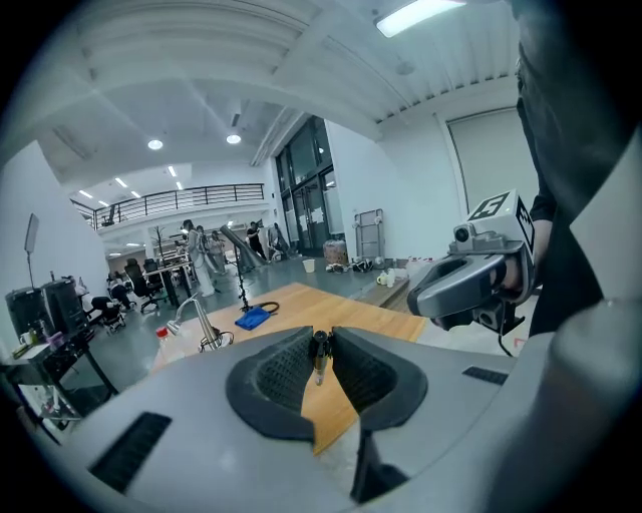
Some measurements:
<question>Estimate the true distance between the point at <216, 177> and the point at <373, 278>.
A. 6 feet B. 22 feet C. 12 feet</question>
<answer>B.</answer>
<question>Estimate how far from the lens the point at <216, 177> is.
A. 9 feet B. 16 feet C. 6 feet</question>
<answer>B.</answer>
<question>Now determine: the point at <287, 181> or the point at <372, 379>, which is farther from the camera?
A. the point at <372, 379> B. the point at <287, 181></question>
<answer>B.</answer>
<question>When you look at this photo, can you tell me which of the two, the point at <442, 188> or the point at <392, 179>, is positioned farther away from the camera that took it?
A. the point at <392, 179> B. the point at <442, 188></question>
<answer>A.</answer>
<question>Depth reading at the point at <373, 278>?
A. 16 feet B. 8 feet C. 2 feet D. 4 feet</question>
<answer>B.</answer>
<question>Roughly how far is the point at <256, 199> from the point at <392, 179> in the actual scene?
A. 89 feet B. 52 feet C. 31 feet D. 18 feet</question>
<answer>D.</answer>
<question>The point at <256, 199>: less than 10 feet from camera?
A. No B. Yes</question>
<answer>A.</answer>
